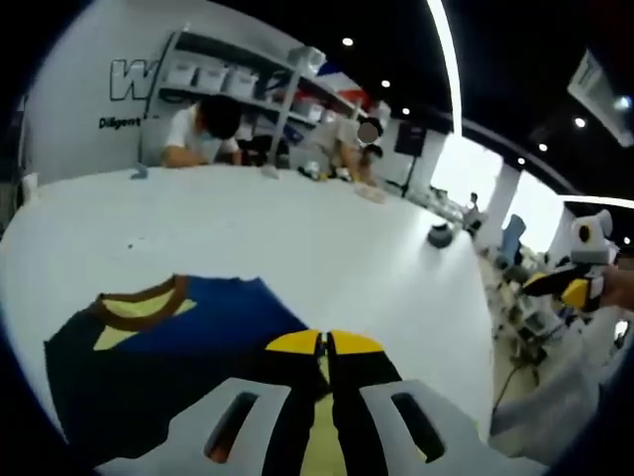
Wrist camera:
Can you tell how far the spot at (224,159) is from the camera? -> roughly 1156 millimetres
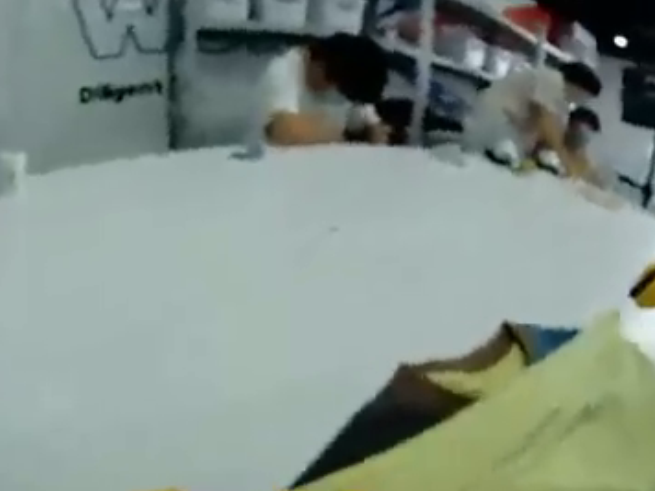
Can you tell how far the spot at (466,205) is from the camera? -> roughly 718 millimetres
